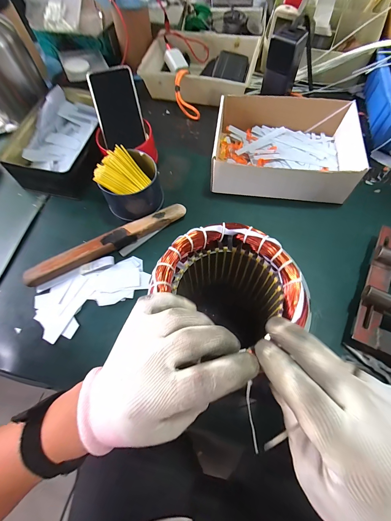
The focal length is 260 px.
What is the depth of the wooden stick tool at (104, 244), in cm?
42.8
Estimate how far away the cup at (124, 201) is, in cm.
44.5
